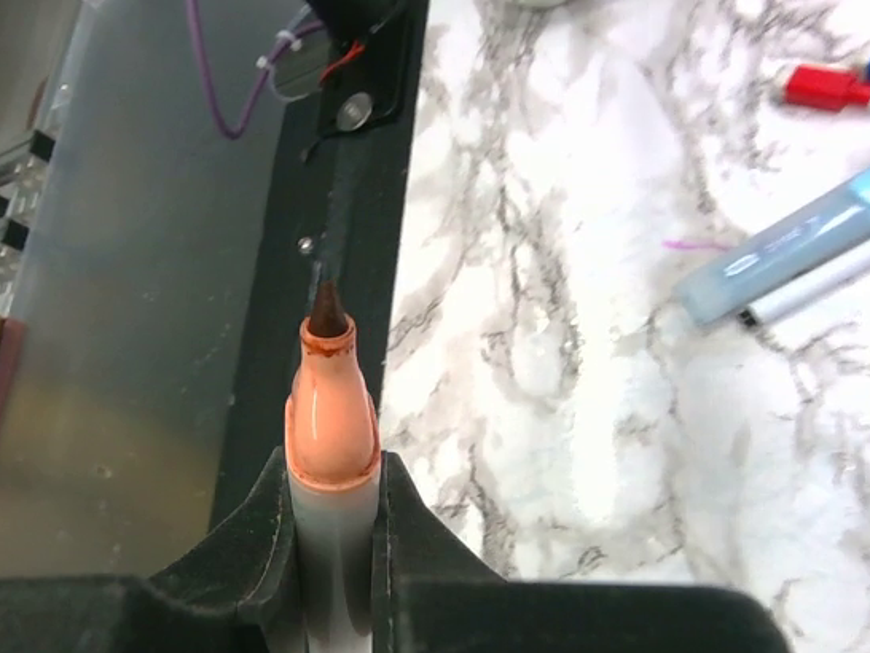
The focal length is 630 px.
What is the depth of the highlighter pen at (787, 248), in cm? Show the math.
Physical size ≈ 2.3 cm
Edges: (774, 225), (802, 273)
Apparent size = √((802 - 774)² + (273 - 225)²) = 56 px
Depth = focal length × physical size / apparent size = 630 × 2.3 / 56 = 25.9 cm
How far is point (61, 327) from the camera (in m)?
0.599
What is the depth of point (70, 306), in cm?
60.1
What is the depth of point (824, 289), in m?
0.251
